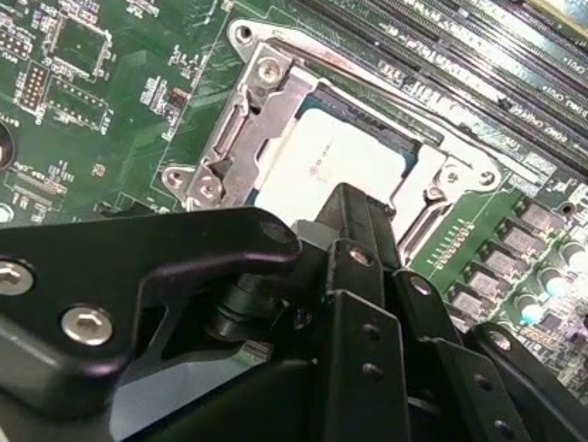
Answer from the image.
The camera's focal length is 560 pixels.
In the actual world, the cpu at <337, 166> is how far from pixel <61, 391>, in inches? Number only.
5.3
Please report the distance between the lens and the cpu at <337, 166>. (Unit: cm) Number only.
18.9
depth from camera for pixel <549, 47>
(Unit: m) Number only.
0.174
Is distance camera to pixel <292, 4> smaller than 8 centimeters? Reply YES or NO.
NO
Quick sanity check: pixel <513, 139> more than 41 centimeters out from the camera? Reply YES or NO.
NO
